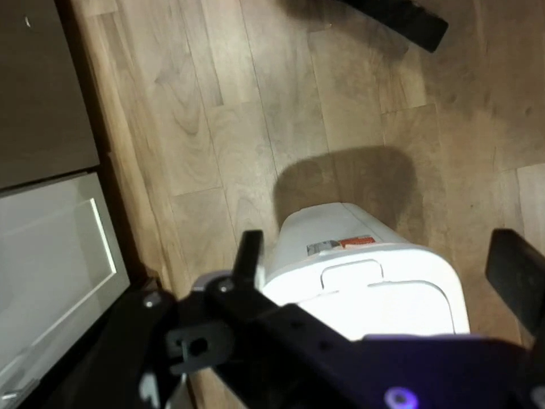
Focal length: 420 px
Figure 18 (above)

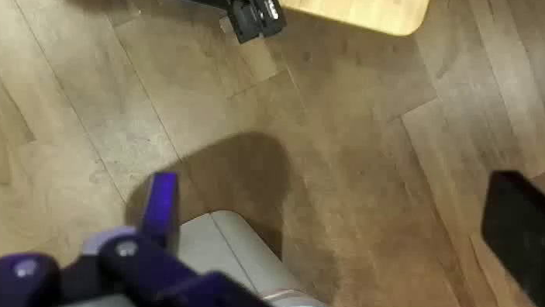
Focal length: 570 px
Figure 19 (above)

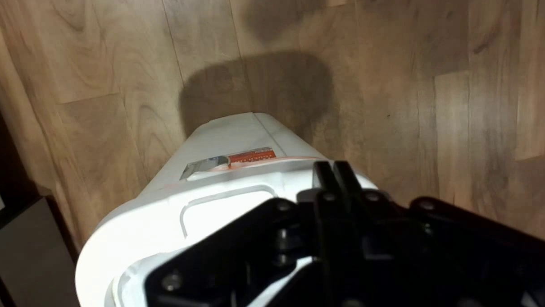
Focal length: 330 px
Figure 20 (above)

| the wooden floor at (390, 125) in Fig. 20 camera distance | 91.9 centimetres |
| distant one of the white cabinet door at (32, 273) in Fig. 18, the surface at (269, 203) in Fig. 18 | the surface at (269, 203) in Fig. 18 |
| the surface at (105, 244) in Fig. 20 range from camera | 28.9 centimetres |
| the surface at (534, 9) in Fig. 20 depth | 88.4 centimetres |
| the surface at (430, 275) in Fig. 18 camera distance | 57.3 centimetres |
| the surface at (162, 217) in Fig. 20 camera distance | 28.9 centimetres |
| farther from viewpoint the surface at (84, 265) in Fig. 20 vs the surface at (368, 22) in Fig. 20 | the surface at (368, 22) in Fig. 20 |
